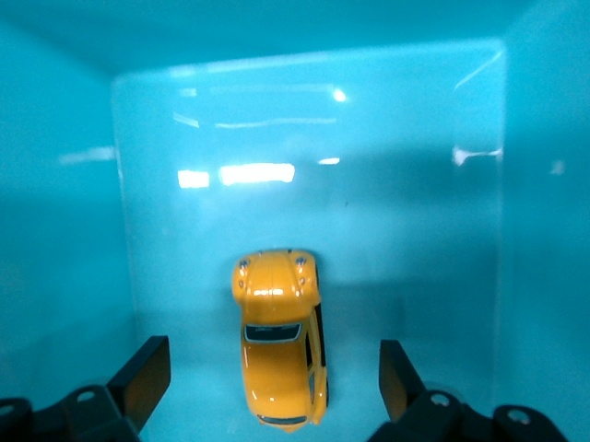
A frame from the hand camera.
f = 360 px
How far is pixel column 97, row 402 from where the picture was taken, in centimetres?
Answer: Approx. 10.3 centimetres.
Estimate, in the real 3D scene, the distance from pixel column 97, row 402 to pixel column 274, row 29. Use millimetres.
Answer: Approx. 163 millimetres.
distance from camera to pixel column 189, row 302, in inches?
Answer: Approx. 9.0 inches.
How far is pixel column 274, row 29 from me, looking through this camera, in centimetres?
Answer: Approx. 16.5 centimetres.
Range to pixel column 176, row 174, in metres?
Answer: Approx. 0.217 metres.
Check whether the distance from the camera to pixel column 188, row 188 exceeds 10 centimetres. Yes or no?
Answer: Yes.
